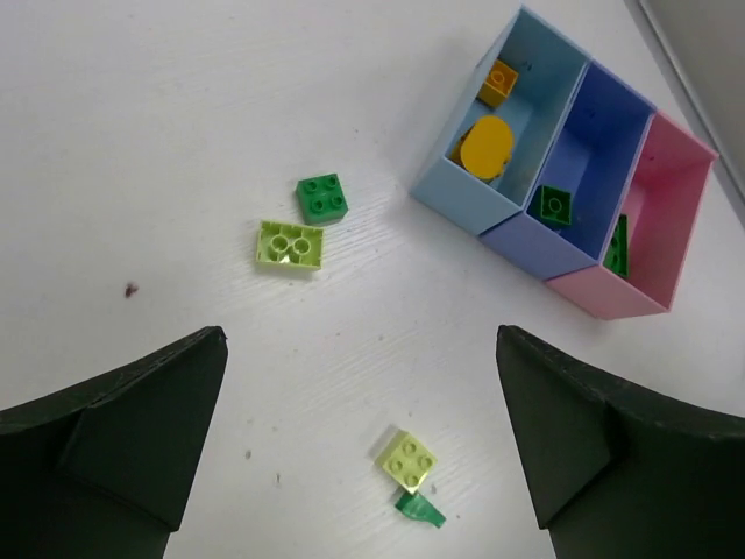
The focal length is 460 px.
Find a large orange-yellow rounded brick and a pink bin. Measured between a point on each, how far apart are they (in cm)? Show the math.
Large orange-yellow rounded brick: at (487, 144), depth ~ 38.1 cm
Pink bin: at (660, 203), depth ~ 43.7 cm
Gap in the image plane ~ 18.7 cm
Depth gap = 43.7 - 38.1 = 5.6 cm
Straight-line distance = sqrt(gap in the image plane**2 + depth gap**2) = sqrt(18.7**2 + 5.6**2) = 19.5 cm
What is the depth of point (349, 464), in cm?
33.7
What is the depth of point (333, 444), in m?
0.336
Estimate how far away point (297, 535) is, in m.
0.318
